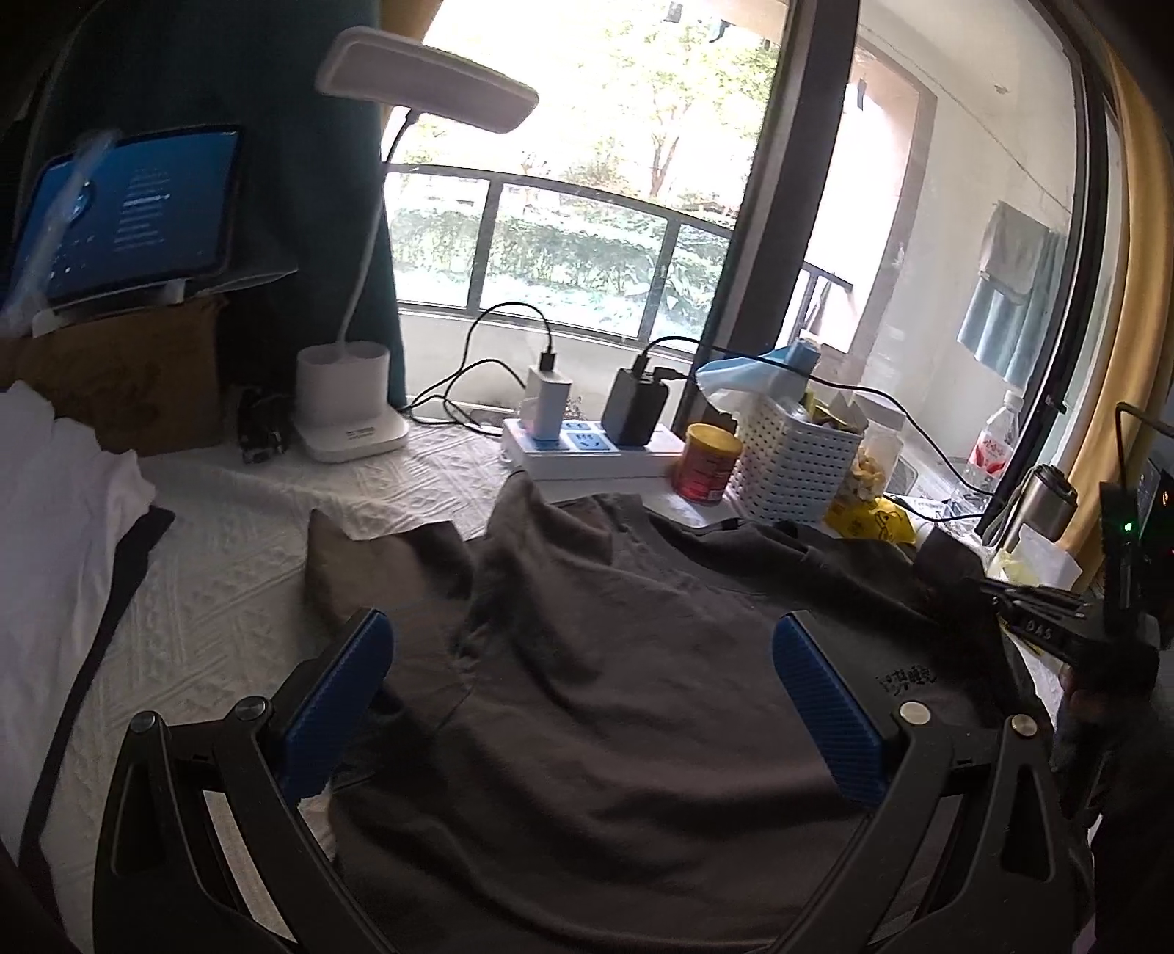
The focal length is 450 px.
Work out whether the shirt or the power strip is the more distant one.
the power strip

From the camera, how far is the can?
39.7 centimeters

longest dimension the can
7.4 centimeters

Which has the lower depth value, the white cloth or the basket?
the white cloth

Measure how far the basket near [795, 467] and the can near [709, 467] are from each other.
7.8 centimeters

